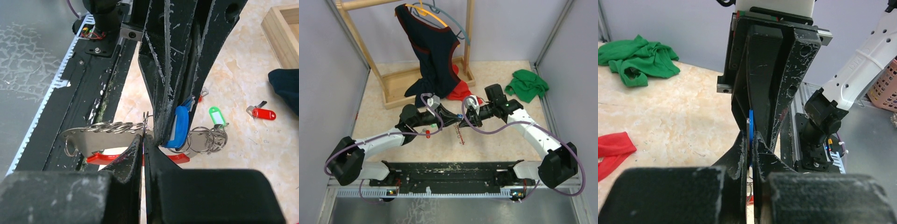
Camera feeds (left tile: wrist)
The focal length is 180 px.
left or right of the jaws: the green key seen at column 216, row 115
Right.
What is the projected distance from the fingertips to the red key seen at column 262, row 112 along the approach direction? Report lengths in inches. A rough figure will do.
6 in.
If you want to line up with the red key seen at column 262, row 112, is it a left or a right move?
Right.
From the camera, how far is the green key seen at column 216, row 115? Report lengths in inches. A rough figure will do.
15 in.
